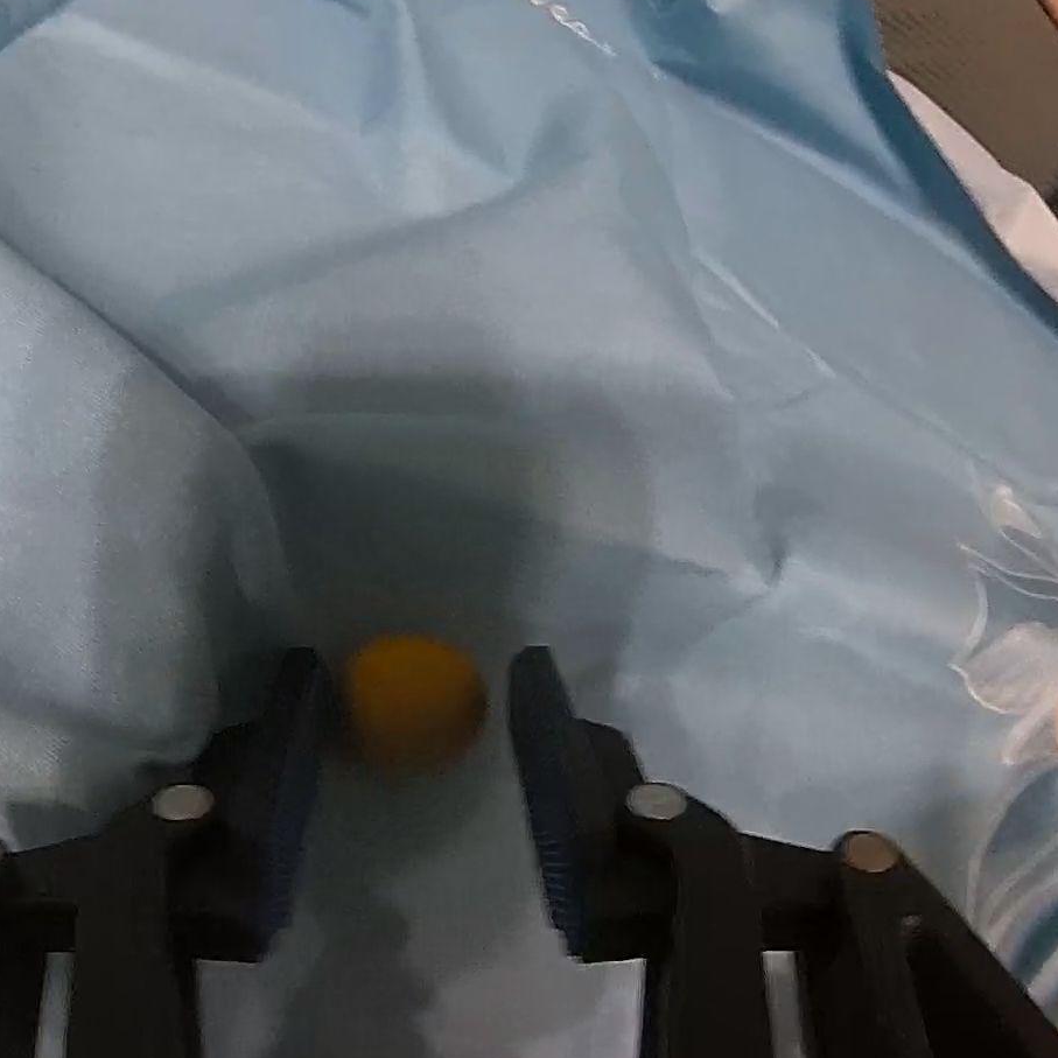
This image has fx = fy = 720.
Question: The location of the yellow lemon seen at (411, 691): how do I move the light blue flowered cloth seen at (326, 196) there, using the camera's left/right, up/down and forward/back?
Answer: 2.3 cm right / 10.9 cm down / 6.2 cm back

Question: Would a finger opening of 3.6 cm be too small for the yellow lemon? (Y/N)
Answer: N

